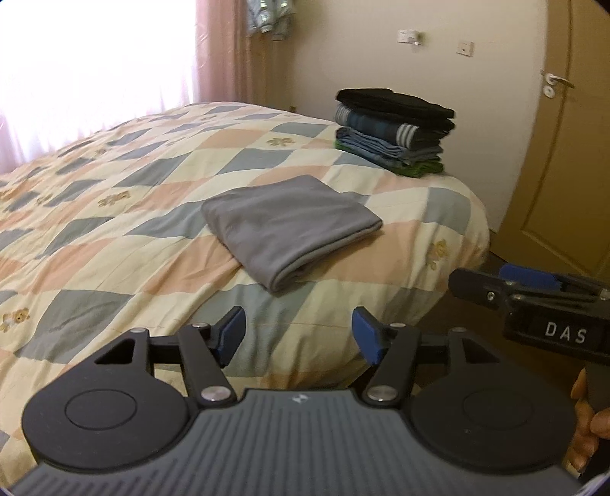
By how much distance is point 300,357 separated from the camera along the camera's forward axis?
323 millimetres

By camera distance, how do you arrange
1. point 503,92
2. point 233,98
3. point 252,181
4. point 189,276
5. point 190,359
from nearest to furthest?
point 190,359 < point 189,276 < point 252,181 < point 503,92 < point 233,98

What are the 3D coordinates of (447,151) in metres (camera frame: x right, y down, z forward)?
(0.856, -0.534, 1.440)

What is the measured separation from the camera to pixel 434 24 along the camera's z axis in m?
1.117

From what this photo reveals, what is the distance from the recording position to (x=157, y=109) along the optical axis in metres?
1.719

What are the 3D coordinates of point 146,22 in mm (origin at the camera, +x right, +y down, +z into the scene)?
(-1051, -1516, 1287)

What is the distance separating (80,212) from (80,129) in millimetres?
1496

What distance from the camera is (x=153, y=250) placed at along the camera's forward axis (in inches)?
15.85

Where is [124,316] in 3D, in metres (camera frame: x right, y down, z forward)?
(-0.225, 0.094, 0.305)

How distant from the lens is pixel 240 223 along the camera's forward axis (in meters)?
0.430

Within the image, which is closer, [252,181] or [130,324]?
[130,324]

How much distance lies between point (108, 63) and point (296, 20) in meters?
1.446

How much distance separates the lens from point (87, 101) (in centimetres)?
132.8

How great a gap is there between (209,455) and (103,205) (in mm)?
677

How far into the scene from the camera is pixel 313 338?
0.334 metres

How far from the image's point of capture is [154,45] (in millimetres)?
1432

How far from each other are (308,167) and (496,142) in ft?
3.960

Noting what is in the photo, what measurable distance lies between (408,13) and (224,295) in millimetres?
1815

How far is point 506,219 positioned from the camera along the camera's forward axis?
1.196 meters

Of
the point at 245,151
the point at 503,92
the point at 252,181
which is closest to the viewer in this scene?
the point at 252,181

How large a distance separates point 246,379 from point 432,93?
1686 millimetres
